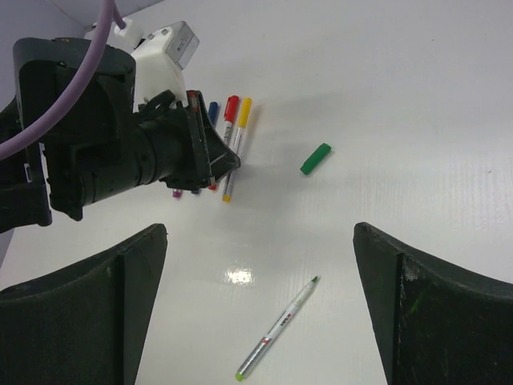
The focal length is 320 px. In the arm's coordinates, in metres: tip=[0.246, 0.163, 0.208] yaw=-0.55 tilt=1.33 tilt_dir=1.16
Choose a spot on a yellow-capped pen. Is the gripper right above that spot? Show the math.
Yellow-capped pen: pixel (246, 102)
Spot straight below the gripper: (357, 280)
Gap right in the image ≈ -0.117 m
Gap up in the image ≈ 0.242 m
Image right, in the arm's axes = (cos(yaw), sin(yaw)) = (cos(-0.55), sin(-0.55)) = (0.853, -0.523)
Image up, in the arm's axes = (-sin(yaw), cos(yaw)) = (0.523, 0.853)
Move = gap right * image right + gap up * image up = -0.117 * (0.853, -0.523) + 0.242 * (0.523, 0.853) = (0.027, 0.268) m
New position = tip + move = (0.246, 0.163) + (0.027, 0.268) = (0.273, 0.431) m
Distance to move = sqrt(0.027^2 + 0.268^2) = 0.269 m
Lined up (within 0.02 m)? 0.269 >= 0.02, so no
